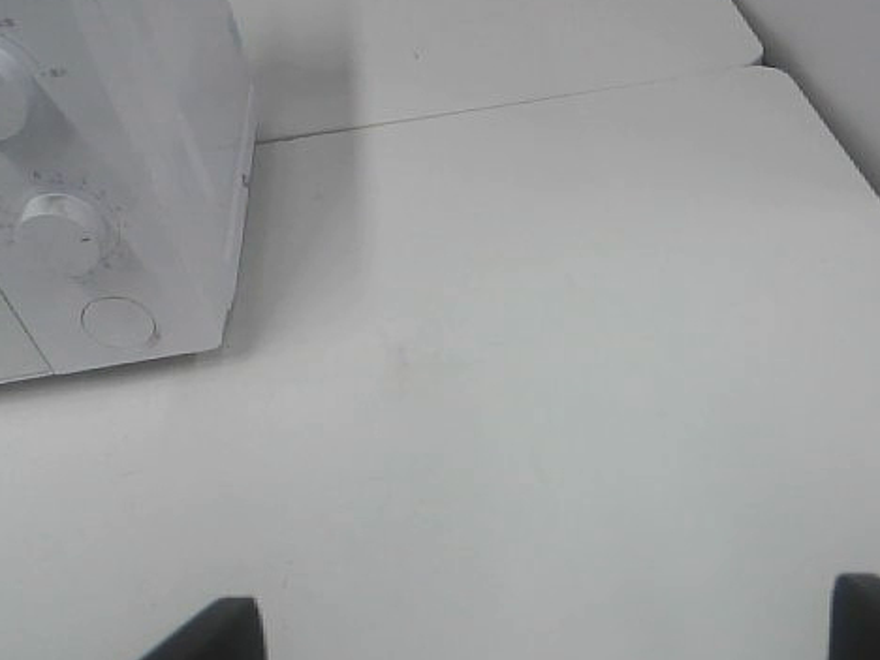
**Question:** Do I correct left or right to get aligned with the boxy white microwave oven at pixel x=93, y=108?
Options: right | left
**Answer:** left

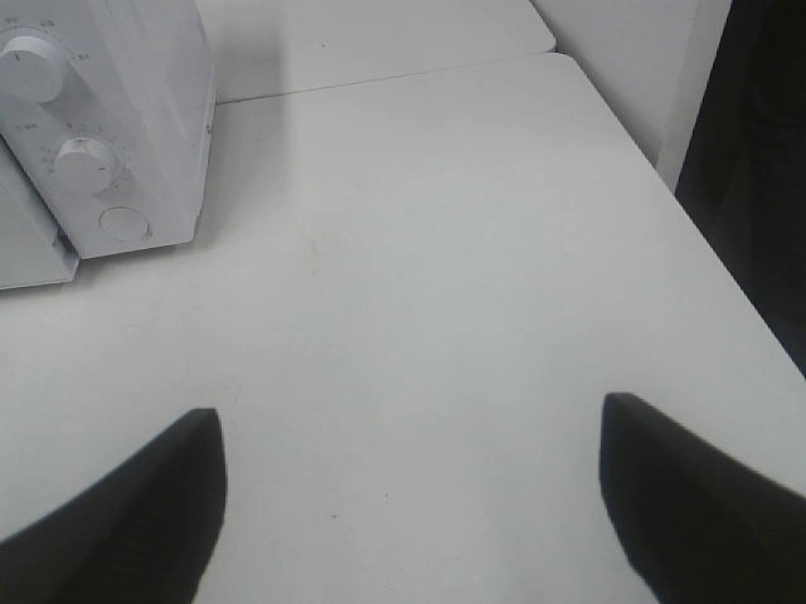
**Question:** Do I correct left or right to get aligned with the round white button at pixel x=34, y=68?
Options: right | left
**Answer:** left

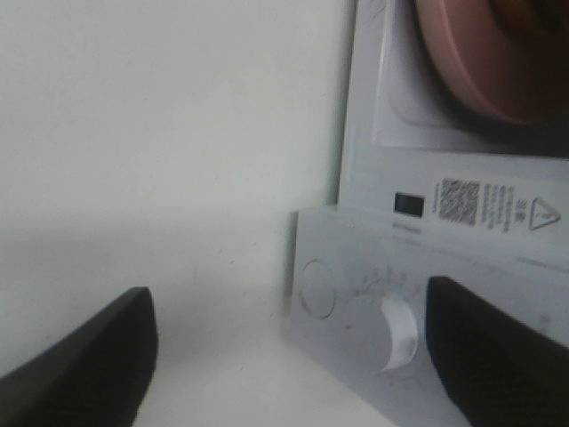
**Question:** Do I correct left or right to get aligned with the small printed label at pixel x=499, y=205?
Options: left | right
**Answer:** right

